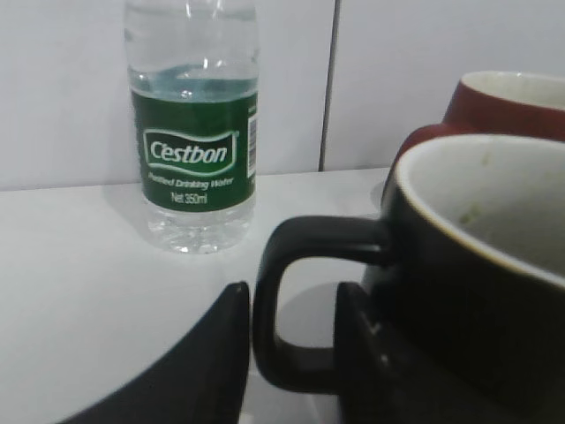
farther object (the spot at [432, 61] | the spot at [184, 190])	The spot at [432, 61].
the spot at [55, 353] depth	16.1 centimetres.
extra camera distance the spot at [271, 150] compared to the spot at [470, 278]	22.4 centimetres.
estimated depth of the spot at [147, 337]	17.0 centimetres.
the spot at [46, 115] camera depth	25.7 centimetres.
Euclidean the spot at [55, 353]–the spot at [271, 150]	18.6 centimetres.
